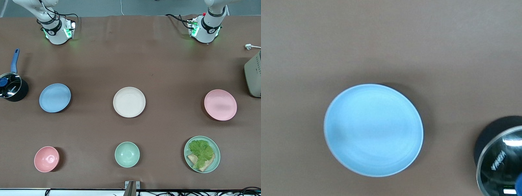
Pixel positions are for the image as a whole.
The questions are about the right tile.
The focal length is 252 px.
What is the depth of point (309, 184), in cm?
56.4
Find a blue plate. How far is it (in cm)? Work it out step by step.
Location: (373, 130)
Endpoints: (324, 130), (423, 130)
Size in pixels = 423 − 324 = 99 px
True size ≈ 19.8 cm
Distance = focal length × true size ÷ size in pixels = 252 × 19.8 ÷ 99 = 50.4 cm
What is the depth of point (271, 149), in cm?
54.7
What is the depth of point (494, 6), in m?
0.44
